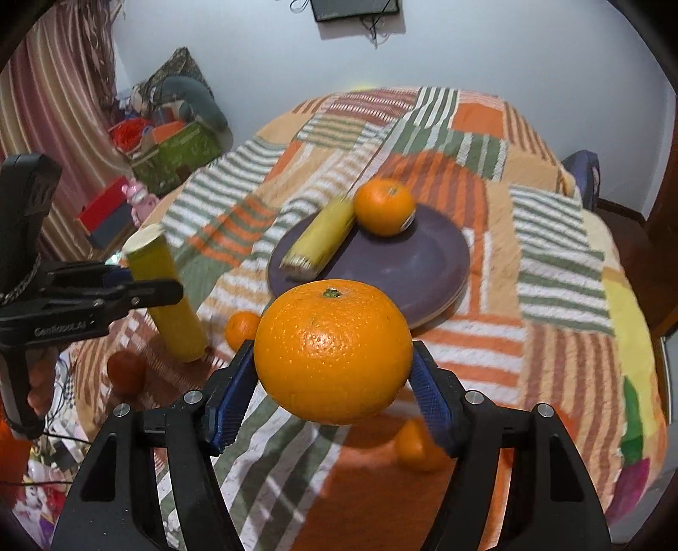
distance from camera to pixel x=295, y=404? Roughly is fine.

Around 3 inches.

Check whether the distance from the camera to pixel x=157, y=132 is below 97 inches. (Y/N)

Y

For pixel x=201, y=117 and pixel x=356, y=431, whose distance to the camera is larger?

Pixel x=201, y=117 is deeper.

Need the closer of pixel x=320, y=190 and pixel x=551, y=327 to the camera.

Should be pixel x=551, y=327.

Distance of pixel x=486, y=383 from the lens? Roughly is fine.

Approximately 6 inches.

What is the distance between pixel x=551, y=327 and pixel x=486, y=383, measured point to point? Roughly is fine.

I'd say 3 inches.

